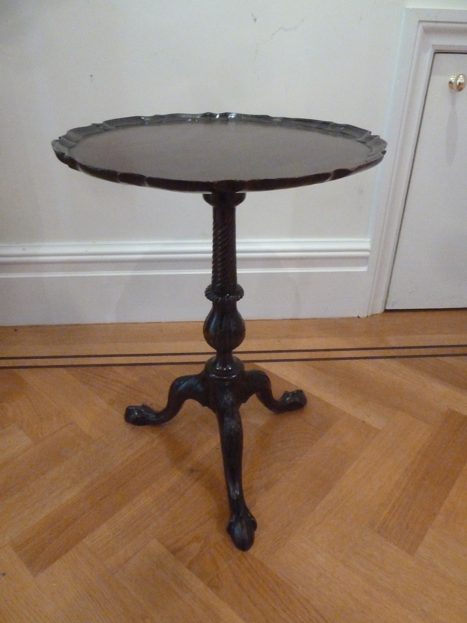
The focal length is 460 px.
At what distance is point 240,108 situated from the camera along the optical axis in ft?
4.34

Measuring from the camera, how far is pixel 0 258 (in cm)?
149

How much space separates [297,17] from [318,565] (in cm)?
131

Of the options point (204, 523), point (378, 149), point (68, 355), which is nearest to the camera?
point (378, 149)

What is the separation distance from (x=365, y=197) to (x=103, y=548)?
47.8 inches

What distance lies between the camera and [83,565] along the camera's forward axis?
863mm

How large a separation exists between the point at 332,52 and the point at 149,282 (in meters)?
0.88

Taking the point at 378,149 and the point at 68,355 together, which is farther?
the point at 68,355

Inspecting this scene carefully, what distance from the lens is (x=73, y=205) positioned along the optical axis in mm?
1443

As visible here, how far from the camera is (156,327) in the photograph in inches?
63.1

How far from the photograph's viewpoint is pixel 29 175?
140cm

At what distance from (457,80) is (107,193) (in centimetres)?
109

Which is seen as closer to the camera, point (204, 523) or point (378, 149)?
point (378, 149)

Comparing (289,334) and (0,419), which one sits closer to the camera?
(0,419)

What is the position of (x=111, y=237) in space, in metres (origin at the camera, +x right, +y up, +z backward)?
(-0.40, 0.24, -1.50)

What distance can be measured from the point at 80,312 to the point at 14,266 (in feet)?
0.84

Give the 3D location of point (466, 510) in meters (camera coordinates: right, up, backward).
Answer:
(0.49, -0.42, -0.97)

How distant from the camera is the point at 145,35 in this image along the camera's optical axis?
1236 mm

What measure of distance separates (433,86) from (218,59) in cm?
63

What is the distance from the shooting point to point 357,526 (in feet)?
3.07

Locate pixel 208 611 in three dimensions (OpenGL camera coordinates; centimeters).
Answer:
(-4, -52, -79)

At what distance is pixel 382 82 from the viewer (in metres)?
1.32

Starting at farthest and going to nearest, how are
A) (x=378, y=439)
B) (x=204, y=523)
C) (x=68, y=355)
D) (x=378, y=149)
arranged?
1. (x=68, y=355)
2. (x=378, y=439)
3. (x=204, y=523)
4. (x=378, y=149)
